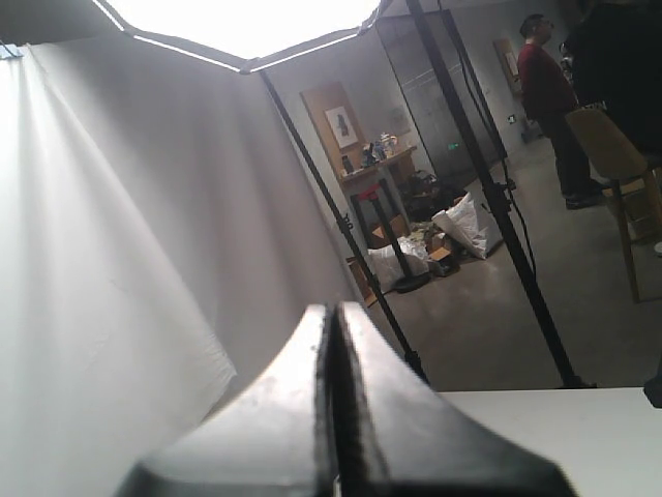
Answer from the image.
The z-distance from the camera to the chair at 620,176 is 6.9 ft.
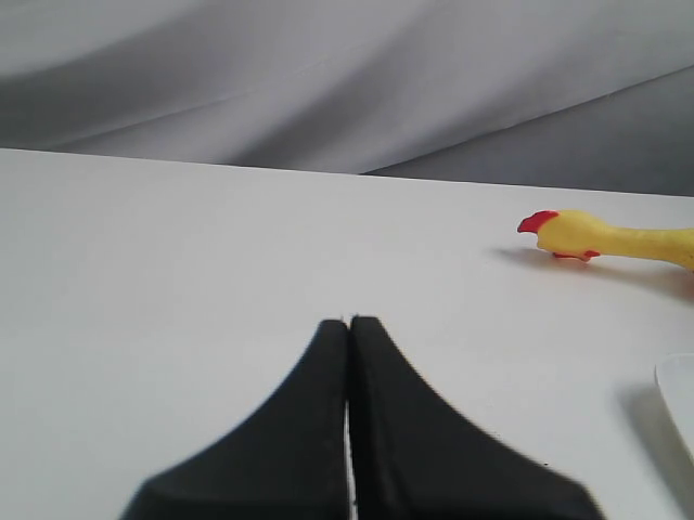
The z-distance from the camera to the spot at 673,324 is 1.3 ft.
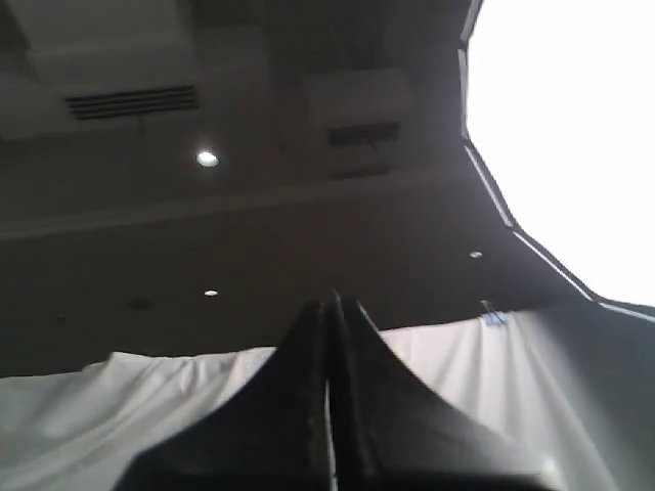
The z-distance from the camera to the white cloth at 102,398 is 2.6 ft.
